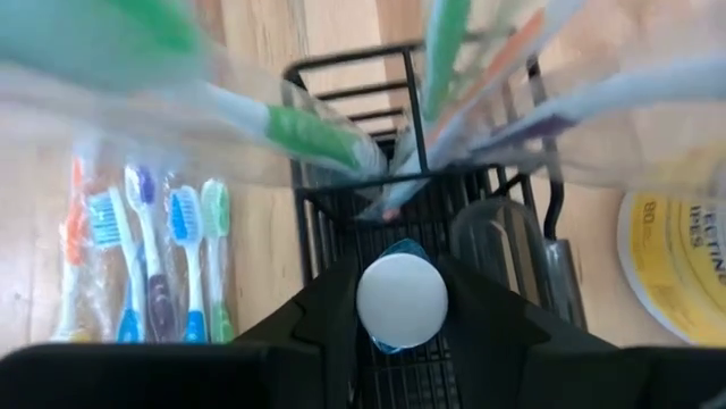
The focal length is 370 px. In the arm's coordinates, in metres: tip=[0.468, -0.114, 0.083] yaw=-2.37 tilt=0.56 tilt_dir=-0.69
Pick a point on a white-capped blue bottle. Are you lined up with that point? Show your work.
White-capped blue bottle: pixel (403, 300)
Going straight down, the gripper lands at: (398, 268)
Offset right in the picture ~ 0.001 m
Offset up in the picture ~ -0.008 m
Picture right, in the arm's axes = (cos(yaw), sin(yaw)) = (cos(-2.37), sin(-2.37)) = (-0.717, -0.697)
Picture up, in the arm's axes = (-sin(yaw), cos(yaw)) = (0.697, -0.717)
Move = offset right * picture right + offset up * picture up = 0.001 * (-0.717, -0.697) + (-0.008) * (0.697, -0.717) = (-0.006, 0.005) m
Goal = tip + move = (0.468, -0.114) + (-0.006, 0.005) = (0.462, -0.109) m
Distance to move = sqrt((-0.006)**2 + 0.005**2) = 0.008 m
Lined up (within 0.02 m)? 0.008 < 0.02, so yes
